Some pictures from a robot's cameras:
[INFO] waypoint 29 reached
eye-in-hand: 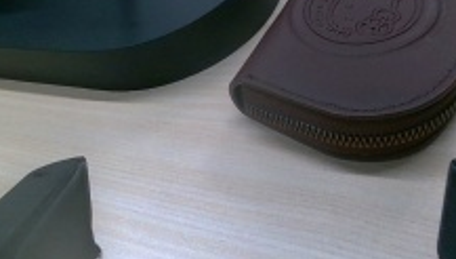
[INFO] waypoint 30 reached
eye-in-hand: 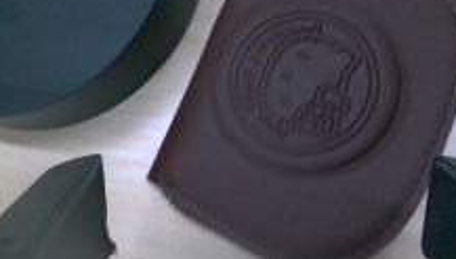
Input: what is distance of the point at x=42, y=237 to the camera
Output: approximately 69 mm
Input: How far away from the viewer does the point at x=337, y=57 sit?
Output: approximately 149 mm
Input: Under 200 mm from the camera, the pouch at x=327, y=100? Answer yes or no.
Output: yes
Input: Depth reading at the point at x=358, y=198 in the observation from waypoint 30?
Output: approximately 140 mm
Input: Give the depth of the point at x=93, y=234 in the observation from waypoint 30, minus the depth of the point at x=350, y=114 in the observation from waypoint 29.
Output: -73 mm
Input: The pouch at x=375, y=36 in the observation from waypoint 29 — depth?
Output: approximately 183 mm
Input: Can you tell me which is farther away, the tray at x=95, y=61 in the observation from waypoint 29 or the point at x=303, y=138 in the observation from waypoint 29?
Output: the tray at x=95, y=61 in the observation from waypoint 29
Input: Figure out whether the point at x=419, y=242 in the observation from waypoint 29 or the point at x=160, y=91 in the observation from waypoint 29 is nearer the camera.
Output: the point at x=419, y=242 in the observation from waypoint 29
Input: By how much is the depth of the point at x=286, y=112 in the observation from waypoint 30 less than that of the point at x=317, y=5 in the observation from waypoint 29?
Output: 55 mm
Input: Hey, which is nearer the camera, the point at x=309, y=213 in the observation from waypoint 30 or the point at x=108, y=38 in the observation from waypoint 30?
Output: the point at x=309, y=213 in the observation from waypoint 30
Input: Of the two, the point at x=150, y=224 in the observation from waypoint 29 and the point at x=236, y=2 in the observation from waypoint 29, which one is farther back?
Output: the point at x=236, y=2 in the observation from waypoint 29
